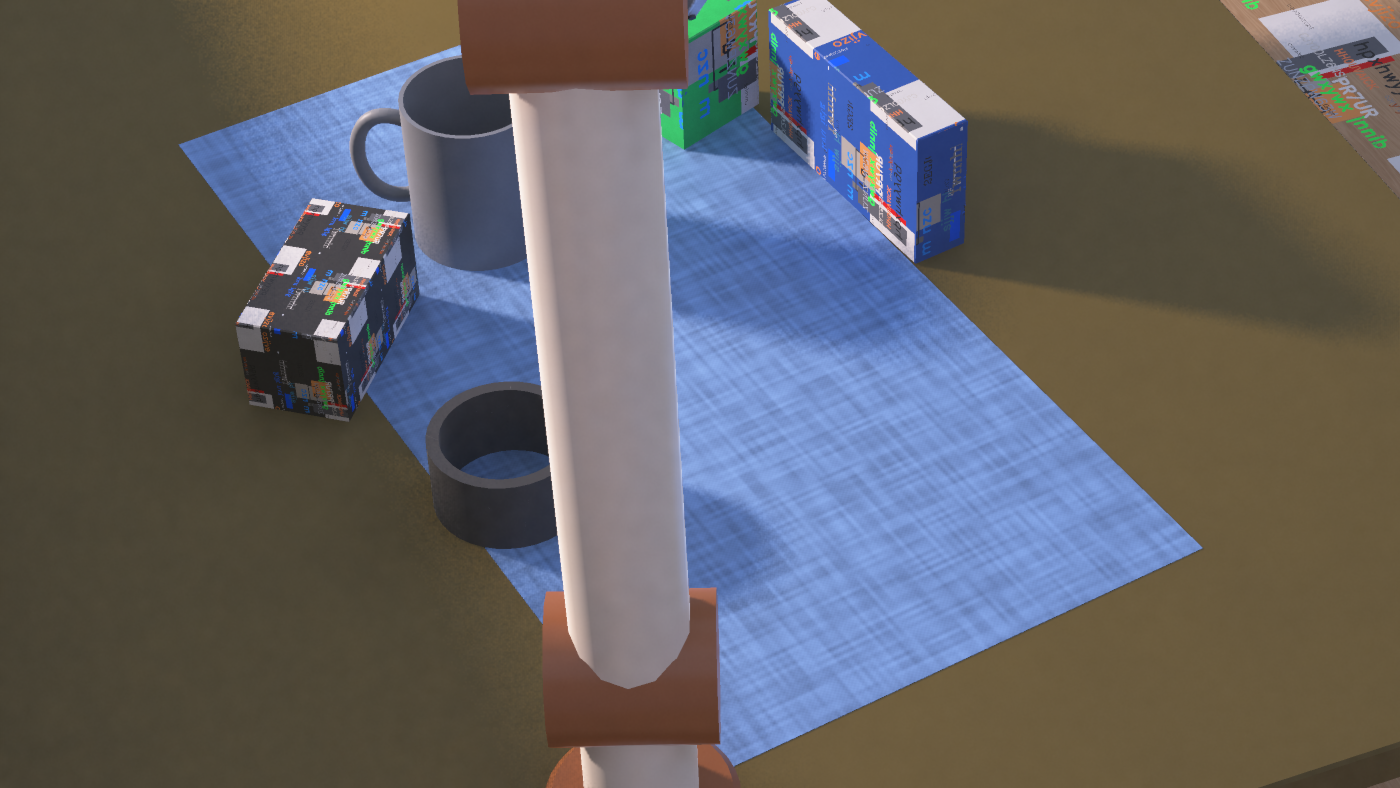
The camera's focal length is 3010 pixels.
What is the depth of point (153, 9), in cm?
215.4
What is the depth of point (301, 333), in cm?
177.9
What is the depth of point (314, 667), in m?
1.669
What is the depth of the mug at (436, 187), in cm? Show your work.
Real size ~ 12.6 cm
Edges: (423, 67), (445, 265)
Size in pixels = sqrt((445 - 423)**2 + (265 - 67)**2) = 199 px
Distance = focal length * real size / size in pixels = 3010 * 12.6 / 199 = 190.6 cm
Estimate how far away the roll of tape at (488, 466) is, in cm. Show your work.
Real size ~ 9.9 cm
Edges: (480, 386), (498, 548)
Size in pixels = sqrt((498 - 480)**2 + (548 - 386)**2) = 163 px
Distance = focal length * real size / size in pixels = 3010 * 9.9 / 163 = 182.8 cm
